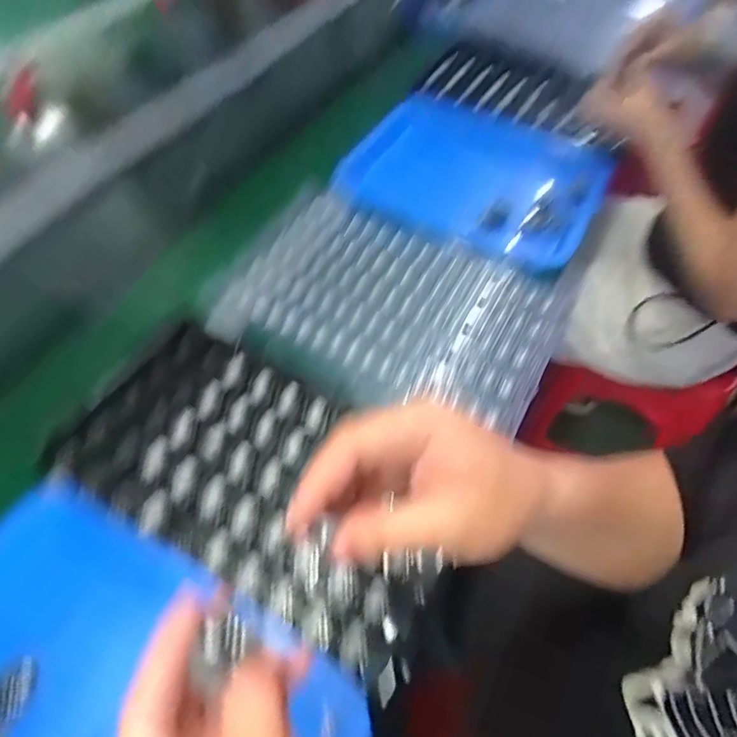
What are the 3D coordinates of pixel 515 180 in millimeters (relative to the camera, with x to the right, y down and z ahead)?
(285, -365, 972)

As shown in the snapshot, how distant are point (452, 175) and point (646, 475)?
2.946 ft

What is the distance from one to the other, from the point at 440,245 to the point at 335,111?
96.7 centimetres

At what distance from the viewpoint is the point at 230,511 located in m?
0.430

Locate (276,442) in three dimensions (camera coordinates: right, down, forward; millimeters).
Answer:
(-86, 69, 467)

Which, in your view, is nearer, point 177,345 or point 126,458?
point 126,458

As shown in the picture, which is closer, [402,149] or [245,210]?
[402,149]

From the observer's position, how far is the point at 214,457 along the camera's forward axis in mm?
452

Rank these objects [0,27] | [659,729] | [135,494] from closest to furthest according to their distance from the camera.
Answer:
[659,729] → [135,494] → [0,27]

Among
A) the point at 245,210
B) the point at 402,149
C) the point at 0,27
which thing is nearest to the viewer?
the point at 402,149

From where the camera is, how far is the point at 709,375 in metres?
0.802

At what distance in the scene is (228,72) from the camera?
4.921ft

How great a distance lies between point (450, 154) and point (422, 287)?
0.553 meters

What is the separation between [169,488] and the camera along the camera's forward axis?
0.436 meters

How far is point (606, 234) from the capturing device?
1.080 m

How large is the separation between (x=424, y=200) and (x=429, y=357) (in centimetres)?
85.5

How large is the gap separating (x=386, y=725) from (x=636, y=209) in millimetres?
967

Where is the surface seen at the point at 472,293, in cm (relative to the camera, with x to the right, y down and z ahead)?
(11.6, -8.4, 55.9)

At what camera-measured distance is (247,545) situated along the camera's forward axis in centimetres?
41.7

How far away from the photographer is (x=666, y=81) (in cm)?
75.8

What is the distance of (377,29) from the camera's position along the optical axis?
1.097 meters

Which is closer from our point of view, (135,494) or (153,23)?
(135,494)

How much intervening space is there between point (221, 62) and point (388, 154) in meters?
0.709
